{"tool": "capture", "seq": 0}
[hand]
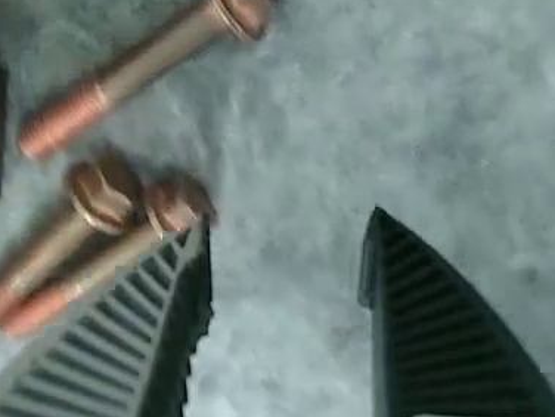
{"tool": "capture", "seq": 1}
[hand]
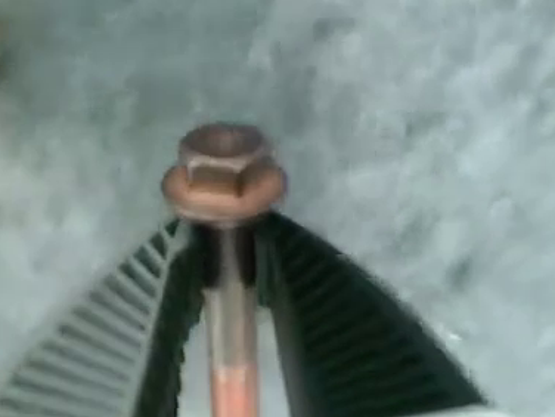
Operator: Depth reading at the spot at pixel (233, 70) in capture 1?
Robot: 12.0 cm
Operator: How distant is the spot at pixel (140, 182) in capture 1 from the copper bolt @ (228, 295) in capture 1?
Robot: 3.1 cm
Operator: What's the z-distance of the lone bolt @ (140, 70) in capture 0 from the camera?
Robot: 16.1 cm
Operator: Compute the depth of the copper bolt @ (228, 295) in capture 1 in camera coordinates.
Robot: 11.8 cm
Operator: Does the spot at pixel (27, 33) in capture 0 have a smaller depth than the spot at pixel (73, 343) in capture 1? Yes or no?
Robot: no
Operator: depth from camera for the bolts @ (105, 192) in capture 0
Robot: 17.3 cm
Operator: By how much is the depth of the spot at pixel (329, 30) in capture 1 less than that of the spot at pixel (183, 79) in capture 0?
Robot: 4.7 cm
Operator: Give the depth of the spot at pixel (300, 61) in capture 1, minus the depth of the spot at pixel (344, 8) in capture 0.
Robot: -3.4 cm
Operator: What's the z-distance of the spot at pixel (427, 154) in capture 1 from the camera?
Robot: 12.6 cm
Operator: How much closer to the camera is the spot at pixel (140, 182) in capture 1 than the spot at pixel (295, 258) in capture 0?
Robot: 5.3 cm
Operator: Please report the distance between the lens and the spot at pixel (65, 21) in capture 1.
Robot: 11.7 cm
